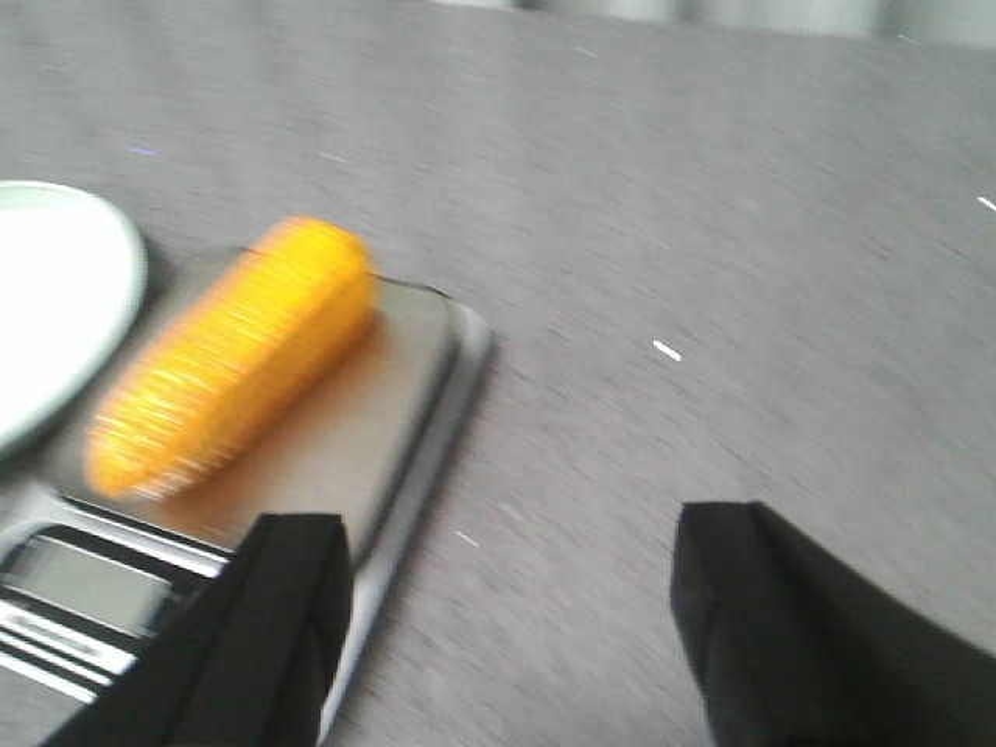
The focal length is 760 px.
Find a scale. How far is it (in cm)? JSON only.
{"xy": [389, 420], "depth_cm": 30.9}
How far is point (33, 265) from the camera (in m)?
0.43
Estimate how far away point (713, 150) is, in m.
0.47
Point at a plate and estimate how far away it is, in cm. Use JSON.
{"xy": [55, 296], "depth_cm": 40.8}
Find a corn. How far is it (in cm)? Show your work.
Location: (234, 358)
Edges: (96, 489), (362, 243)
Size in pixels = sqrt((362 - 96)^2 + (489 - 243)^2) = 362 px
Physical size ≈ 13.6 cm
Distance from the camera = focal length * physical size / size in pixels = 760 * 13.6 / 362 = 28.6 cm
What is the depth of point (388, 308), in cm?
34.7
